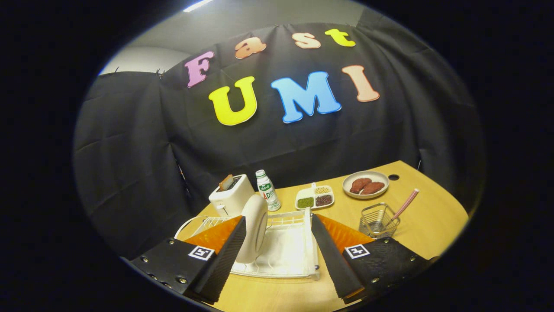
Q1. Quick one: the white toaster at (230, 195) or the white dish rack at (291, 249), which is farther out from the camera? Return JSON.
A1. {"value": "white toaster"}

Q2. Check which of the small white bottle at (268, 191) and the spot at (189, 183) is farther from the camera. Return JSON.
A2. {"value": "spot at (189, 183)"}

Q3. Camera distance of the spot at (388, 197) (m)? Return JSON.
A3. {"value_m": 0.396}

Q4. Depth to the spot at (162, 157), please. Measure in m. Return JSON.
A4. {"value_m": 0.821}

Q5. If I'm looking through this camera, how far away is the spot at (312, 98) (m)? Return JSON.
A5. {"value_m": 0.728}

Q6. What's the depth to the spot at (246, 155) (m)? Return JSON.
A6. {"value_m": 0.853}

Q7. Estimate how far the spot at (388, 197) lies from the small white bottle at (268, 191) in the physical scene. Measure in m. Return JSON.
A7. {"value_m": 0.464}

